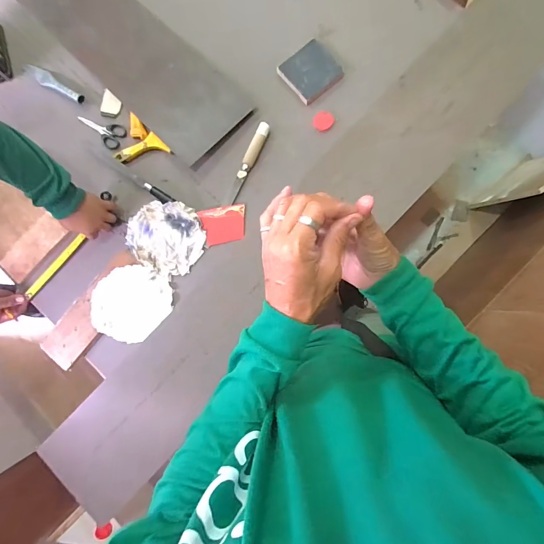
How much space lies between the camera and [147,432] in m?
0.721

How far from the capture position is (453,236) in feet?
4.430

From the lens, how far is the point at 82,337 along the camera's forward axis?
30.84 inches

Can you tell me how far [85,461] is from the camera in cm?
71.6

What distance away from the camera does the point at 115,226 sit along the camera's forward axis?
80.7 centimetres

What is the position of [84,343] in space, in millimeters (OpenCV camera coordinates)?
(-440, 168, 780)

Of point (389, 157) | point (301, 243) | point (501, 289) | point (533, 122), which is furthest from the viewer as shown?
point (533, 122)

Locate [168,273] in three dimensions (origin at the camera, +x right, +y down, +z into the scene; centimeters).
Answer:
(-24.4, 0.4, 78.1)

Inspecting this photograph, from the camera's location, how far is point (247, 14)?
88.8 cm

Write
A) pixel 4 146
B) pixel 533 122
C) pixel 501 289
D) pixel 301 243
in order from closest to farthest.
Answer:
pixel 301 243, pixel 4 146, pixel 501 289, pixel 533 122

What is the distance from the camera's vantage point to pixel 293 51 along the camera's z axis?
2.733 ft

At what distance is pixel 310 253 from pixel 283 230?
3.4 cm

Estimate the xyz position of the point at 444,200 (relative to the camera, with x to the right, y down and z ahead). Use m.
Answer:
(0.709, -0.295, 1.365)

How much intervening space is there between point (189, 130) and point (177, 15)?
0.346 meters

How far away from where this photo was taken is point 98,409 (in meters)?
0.741

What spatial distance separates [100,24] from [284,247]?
97.8 cm

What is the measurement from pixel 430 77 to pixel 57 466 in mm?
1174

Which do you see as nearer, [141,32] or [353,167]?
[353,167]

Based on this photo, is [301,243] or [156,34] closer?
[301,243]

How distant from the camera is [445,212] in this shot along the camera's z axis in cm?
136.9

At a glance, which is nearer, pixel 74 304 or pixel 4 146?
pixel 4 146

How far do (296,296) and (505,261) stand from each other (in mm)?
911

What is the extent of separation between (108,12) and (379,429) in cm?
114.2
